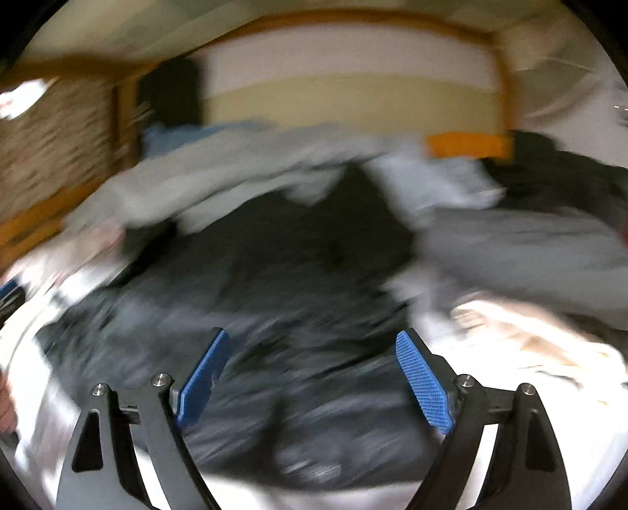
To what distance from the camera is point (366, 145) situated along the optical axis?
67.5 cm

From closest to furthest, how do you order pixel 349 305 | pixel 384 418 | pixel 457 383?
pixel 457 383 → pixel 384 418 → pixel 349 305

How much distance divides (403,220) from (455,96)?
910 millimetres

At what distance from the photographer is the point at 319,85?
0.857 m

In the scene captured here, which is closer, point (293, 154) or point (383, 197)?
point (383, 197)

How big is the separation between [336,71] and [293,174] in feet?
2.066

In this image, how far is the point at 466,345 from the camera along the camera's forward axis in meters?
0.222

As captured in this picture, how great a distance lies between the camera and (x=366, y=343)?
0.236 meters

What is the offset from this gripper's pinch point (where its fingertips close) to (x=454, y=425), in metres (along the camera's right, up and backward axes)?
(0.041, -0.011, 0.078)

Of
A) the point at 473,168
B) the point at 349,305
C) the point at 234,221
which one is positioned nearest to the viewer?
the point at 349,305

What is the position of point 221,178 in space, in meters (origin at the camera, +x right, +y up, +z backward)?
(-0.267, 0.255, -0.644)

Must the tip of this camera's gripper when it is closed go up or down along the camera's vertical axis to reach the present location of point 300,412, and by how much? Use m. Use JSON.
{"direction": "down", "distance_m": 0.083}

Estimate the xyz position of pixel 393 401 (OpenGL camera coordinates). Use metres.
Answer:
(0.068, -0.114, -0.171)

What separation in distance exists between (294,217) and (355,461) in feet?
1.463

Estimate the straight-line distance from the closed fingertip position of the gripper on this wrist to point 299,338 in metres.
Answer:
0.127

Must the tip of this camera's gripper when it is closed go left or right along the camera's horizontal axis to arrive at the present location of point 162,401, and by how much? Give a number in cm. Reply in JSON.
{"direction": "left", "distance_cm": 4.8}

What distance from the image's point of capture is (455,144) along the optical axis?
0.750m

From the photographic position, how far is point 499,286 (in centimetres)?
17.5

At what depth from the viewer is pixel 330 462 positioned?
132 mm

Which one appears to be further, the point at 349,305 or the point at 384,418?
the point at 349,305

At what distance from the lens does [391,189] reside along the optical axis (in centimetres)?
57.2

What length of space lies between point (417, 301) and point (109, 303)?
1.632 ft

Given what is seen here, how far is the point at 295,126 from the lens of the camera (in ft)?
3.115

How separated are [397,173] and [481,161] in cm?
42.2

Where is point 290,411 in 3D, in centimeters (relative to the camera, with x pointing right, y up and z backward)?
(-1.8, -11.9, -17.1)

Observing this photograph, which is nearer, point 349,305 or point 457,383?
point 457,383

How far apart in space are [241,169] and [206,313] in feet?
1.632
